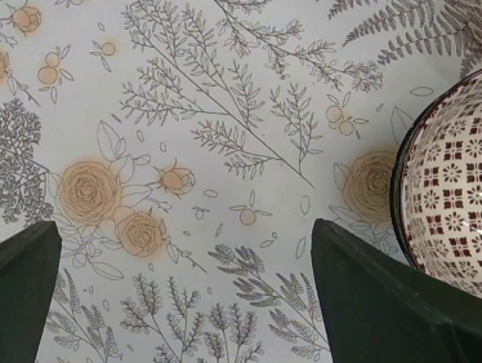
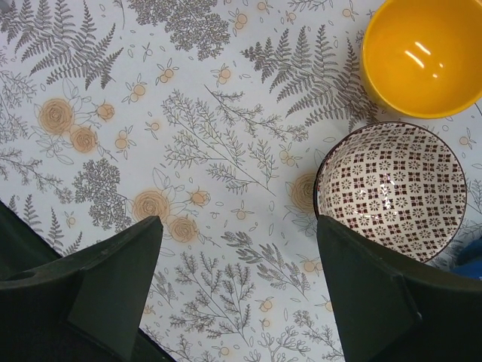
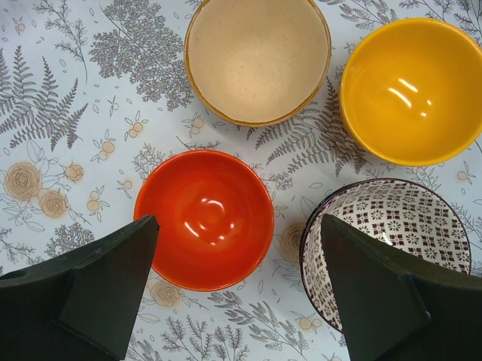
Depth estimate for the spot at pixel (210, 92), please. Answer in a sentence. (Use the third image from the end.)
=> It's roughly 29.8 cm from the lens.
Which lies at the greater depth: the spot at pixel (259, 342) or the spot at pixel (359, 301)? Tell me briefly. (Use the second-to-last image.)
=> The spot at pixel (259, 342), by depth.
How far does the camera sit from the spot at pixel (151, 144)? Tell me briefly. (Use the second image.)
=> Depth: 31.7 cm.
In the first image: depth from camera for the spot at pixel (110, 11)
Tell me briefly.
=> Approximately 30.0 cm.
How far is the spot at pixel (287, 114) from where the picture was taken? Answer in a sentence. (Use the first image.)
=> The camera is 29.6 cm from the spot at pixel (287, 114).
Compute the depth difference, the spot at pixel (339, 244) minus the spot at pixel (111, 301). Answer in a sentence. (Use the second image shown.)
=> It's 2.2 cm deeper.
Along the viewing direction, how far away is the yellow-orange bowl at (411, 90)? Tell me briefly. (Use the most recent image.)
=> Depth: 25.0 cm.
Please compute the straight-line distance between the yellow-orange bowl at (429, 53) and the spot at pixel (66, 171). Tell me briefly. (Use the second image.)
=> approx 38.7 cm
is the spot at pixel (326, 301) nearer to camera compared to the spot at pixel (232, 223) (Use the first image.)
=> Yes
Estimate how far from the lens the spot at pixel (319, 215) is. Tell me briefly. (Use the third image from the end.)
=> About 29.6 cm.
